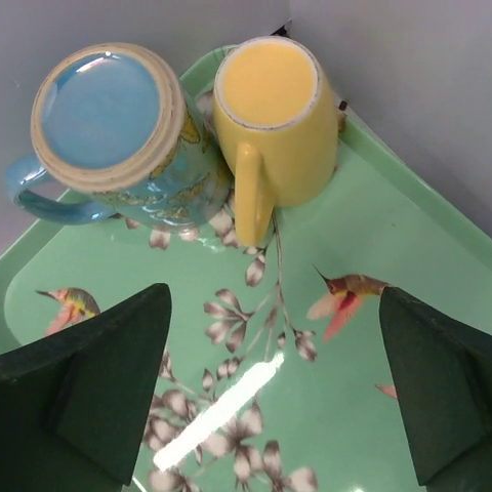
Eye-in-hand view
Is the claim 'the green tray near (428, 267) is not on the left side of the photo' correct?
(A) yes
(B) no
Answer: A
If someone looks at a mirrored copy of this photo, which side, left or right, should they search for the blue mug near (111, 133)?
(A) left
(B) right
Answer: B
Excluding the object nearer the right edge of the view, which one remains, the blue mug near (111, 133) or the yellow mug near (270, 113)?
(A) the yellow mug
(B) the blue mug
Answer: B
